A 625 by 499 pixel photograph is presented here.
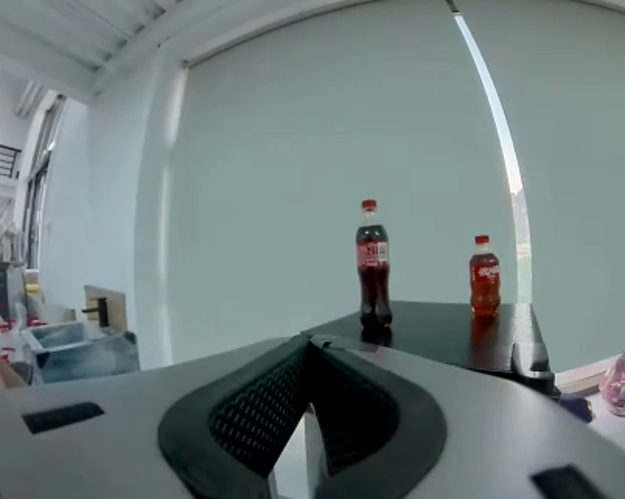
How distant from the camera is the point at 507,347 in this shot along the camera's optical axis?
0.254 m

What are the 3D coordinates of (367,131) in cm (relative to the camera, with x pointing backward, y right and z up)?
(-86.4, 22.7, 47.8)

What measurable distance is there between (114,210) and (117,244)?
21.0 cm

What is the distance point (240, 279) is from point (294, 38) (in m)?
1.291

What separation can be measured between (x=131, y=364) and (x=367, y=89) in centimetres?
174.5

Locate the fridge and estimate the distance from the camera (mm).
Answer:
(450, 331), 359 mm

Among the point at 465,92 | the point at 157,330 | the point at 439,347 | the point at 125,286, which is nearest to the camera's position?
the point at 439,347

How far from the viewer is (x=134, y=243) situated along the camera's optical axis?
1042mm

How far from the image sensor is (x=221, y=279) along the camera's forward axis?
109.5 cm

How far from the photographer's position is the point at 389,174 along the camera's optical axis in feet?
2.774

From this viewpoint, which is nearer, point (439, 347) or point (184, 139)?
point (439, 347)

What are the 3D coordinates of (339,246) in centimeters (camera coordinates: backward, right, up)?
(-91.5, 10.7, 1.1)

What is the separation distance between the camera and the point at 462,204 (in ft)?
2.507

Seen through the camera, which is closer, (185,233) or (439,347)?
(439,347)

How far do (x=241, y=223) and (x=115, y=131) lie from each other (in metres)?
1.176

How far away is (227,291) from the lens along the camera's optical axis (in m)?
1.085

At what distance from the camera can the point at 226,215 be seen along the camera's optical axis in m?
1.084

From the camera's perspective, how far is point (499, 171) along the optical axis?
0.710m

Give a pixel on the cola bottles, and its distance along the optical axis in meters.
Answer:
[373,263], 0.404 meters
